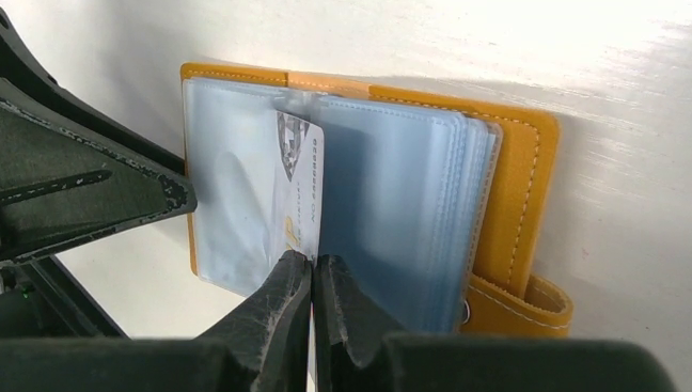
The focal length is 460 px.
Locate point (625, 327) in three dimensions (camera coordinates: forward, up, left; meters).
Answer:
(0.126, -0.035, -0.075)

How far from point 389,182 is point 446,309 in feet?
0.137

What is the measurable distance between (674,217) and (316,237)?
9.4 cm

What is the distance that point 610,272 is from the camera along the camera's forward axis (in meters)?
0.125

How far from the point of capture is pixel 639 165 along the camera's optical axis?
4.57 inches

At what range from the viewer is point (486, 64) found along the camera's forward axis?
0.435 feet

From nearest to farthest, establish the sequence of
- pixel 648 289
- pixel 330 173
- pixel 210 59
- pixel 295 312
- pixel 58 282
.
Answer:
1. pixel 295 312
2. pixel 648 289
3. pixel 330 173
4. pixel 210 59
5. pixel 58 282

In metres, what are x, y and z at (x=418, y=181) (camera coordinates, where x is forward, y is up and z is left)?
(0.134, 0.004, -0.020)

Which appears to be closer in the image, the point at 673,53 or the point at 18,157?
the point at 673,53

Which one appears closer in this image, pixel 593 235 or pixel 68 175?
pixel 593 235

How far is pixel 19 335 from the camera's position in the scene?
14.87 inches

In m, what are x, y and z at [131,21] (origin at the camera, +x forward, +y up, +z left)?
(0.232, 0.089, 0.110)

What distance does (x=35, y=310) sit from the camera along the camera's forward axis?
39.5cm

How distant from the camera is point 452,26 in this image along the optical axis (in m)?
0.136

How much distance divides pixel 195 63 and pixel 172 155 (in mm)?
45

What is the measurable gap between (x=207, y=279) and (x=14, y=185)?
8.9cm

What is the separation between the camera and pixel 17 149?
169mm

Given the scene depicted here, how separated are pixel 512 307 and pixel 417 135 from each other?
0.057 meters

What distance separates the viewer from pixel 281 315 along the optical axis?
91 mm

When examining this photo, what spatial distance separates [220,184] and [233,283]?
4.6cm

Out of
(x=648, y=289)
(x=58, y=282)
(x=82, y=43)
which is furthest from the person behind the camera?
(x=58, y=282)

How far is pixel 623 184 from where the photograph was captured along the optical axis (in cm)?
11.9

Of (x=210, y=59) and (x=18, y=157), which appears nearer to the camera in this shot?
(x=18, y=157)
